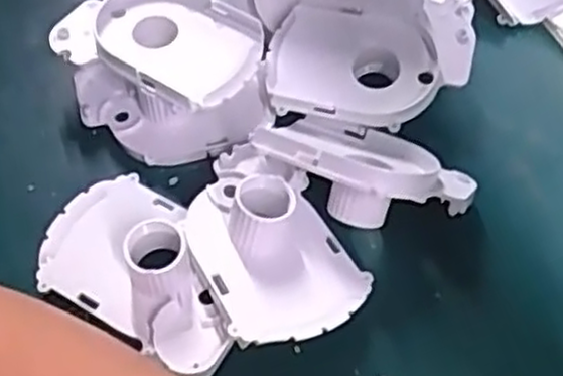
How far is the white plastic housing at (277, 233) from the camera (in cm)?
34.8
